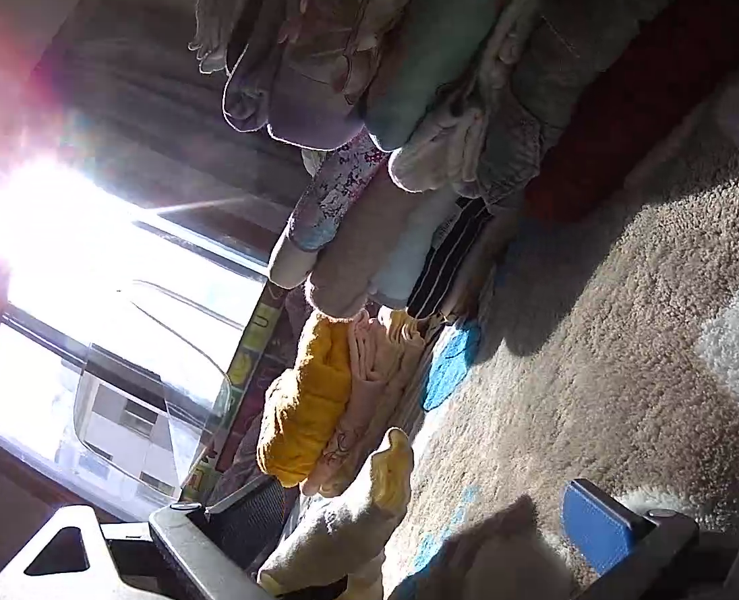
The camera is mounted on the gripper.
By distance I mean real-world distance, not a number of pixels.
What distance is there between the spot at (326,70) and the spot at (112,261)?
around 2.09 m
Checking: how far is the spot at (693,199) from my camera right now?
around 0.15 m
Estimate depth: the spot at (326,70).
around 0.22 m
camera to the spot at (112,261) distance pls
around 2.00 m
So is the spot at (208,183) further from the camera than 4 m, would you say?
no
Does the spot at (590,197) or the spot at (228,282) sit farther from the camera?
the spot at (228,282)
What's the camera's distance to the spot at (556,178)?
around 0.23 m
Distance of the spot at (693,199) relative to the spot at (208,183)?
around 1.97 m
